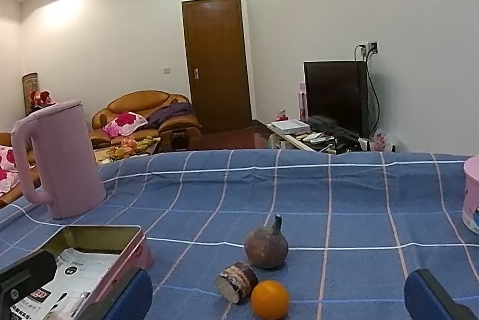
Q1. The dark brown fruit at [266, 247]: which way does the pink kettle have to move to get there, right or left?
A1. right

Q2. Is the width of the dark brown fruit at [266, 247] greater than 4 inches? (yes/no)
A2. No.

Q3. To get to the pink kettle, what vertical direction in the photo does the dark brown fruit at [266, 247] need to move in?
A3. up

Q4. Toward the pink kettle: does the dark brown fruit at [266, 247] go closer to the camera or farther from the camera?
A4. farther

